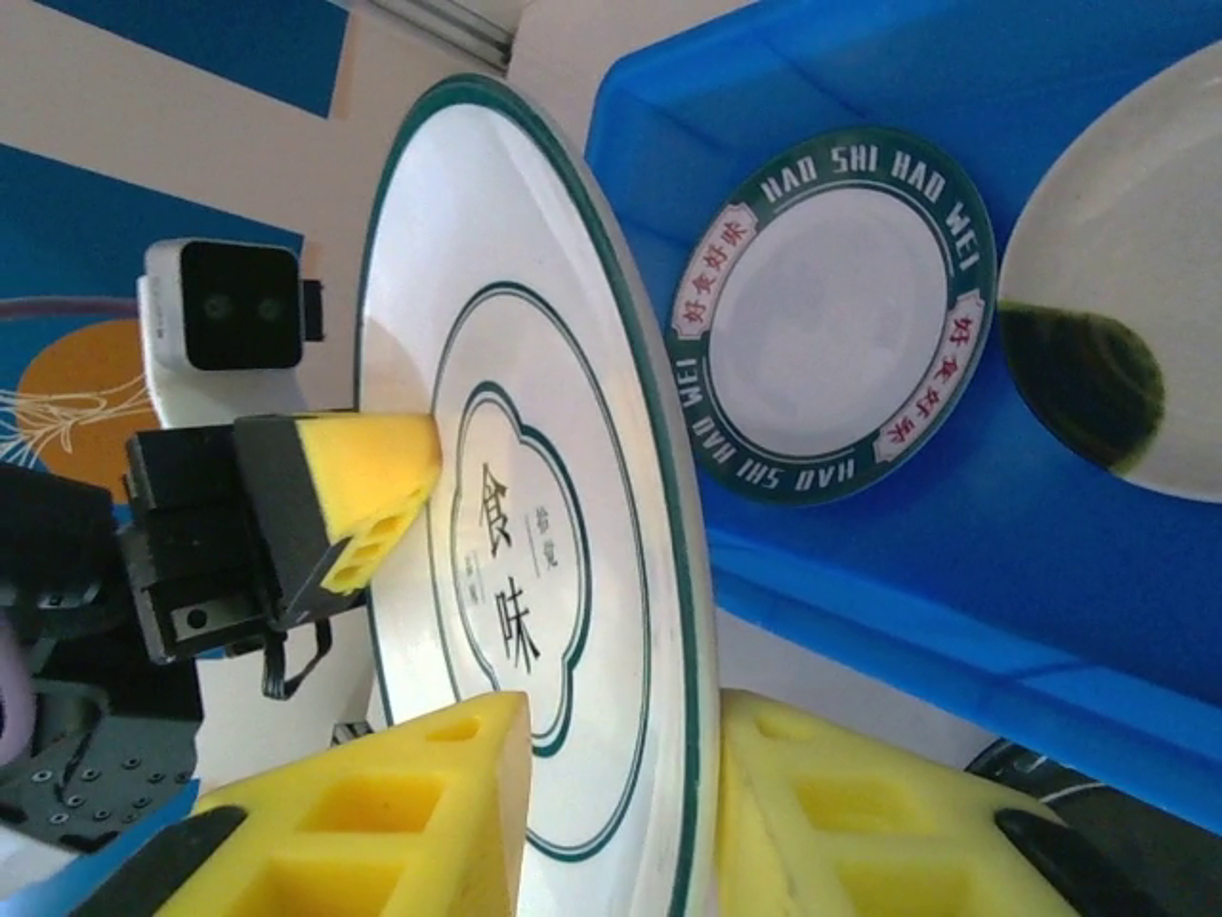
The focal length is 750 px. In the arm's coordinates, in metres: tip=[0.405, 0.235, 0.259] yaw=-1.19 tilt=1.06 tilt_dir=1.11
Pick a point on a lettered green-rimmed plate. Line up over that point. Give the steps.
Lettered green-rimmed plate: at (831, 316)
Where the gripper would land: (1170, 680)
Error right in the image: about -0.107 m
Error up in the image: about 0.160 m
Image right, in the arm's axes = (cos(yaw), sin(yaw)) = (cos(-1.19), sin(-1.19)) = (0.372, -0.928)
Image up, in the arm's axes = (-sin(yaw), cos(yaw)) = (0.928, 0.372)
Move = error right * image right + error up * image up = -0.107 * (0.372, -0.928) + 0.160 * (0.928, 0.372) = (0.109, 0.159) m
Goal = tip + move = (0.405, 0.235) + (0.109, 0.159) = (0.514, 0.394) m
Length of the move = sqrt(0.109^2 + 0.159^2) = 0.193 m
Lined up already (within 0.02 m)? 0.193 >= 0.02, so no
